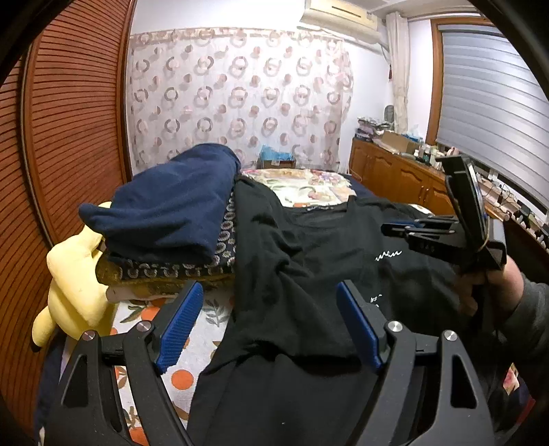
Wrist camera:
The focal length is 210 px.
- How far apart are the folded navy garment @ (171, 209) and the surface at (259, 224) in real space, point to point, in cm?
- 9.7 cm
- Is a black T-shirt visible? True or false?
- True
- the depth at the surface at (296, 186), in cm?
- 120.0 cm
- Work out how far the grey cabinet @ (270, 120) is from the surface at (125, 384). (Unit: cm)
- No grey cabinet visible
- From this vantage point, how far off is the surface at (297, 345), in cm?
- 16.4 cm
